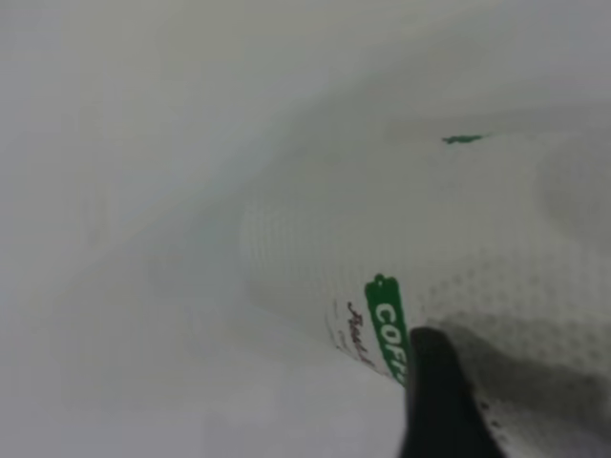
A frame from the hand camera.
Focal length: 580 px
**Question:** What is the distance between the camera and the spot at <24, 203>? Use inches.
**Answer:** 13.1 inches

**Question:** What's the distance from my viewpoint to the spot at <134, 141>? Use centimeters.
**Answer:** 28.8 centimeters

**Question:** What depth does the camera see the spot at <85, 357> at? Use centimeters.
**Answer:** 30.5 centimeters

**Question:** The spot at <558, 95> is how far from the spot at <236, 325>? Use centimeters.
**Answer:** 15.4 centimeters

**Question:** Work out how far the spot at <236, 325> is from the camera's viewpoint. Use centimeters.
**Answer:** 25.4 centimeters

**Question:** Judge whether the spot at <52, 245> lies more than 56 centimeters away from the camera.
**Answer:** nope

